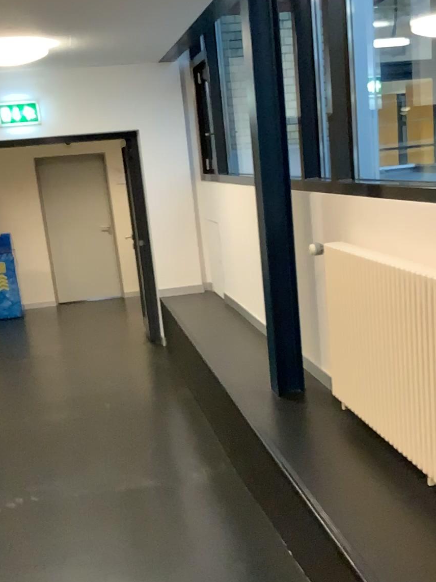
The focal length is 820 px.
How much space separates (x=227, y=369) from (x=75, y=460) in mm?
1101

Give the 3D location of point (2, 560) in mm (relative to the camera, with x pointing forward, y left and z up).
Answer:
(3641, 973, -1213)

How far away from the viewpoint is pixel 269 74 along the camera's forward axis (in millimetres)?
4198

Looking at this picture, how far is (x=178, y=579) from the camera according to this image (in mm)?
3250

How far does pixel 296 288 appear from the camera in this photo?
14.3ft

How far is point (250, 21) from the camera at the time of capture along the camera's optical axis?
4.25 m

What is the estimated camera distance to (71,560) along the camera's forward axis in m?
3.56

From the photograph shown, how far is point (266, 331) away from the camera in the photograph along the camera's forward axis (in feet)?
14.6

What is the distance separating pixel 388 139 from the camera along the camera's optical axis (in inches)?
169

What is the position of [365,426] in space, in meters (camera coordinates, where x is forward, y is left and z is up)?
(3.58, -0.66, -0.60)

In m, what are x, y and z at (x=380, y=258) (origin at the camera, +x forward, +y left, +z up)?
(3.15, -0.63, 0.13)

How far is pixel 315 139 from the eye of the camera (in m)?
4.05

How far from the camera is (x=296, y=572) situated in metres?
3.14

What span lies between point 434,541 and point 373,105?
7.40 feet
